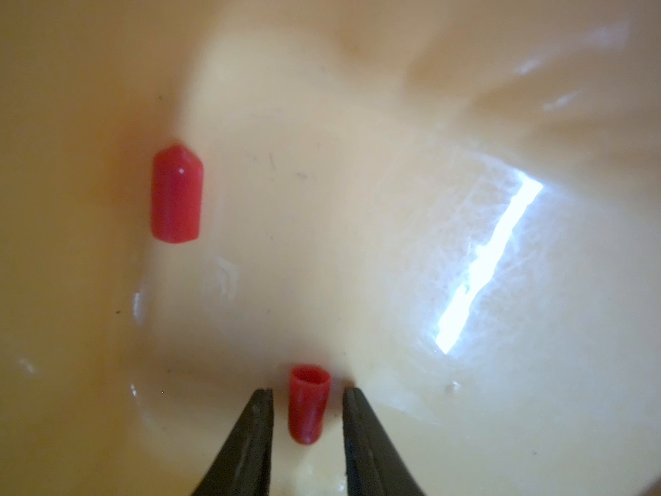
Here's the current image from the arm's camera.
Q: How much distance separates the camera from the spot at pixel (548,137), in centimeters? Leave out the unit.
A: 7.2
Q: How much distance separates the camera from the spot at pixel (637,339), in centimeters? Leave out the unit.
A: 8.9
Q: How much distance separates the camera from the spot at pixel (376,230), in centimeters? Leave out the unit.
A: 8.0
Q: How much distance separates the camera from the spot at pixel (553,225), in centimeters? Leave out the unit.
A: 7.8
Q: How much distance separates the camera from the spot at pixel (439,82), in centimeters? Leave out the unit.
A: 6.8
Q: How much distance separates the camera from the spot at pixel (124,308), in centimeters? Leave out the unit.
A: 9.0
